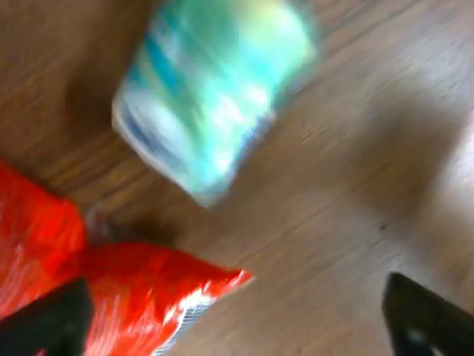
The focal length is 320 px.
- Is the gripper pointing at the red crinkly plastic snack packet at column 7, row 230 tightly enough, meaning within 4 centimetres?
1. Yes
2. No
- 2. No
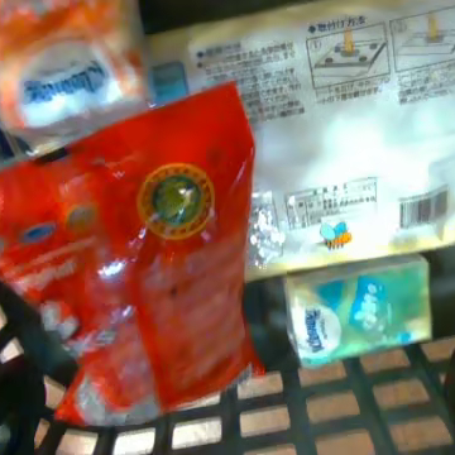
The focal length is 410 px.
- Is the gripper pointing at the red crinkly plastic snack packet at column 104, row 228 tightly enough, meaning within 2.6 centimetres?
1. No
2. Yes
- 1. No
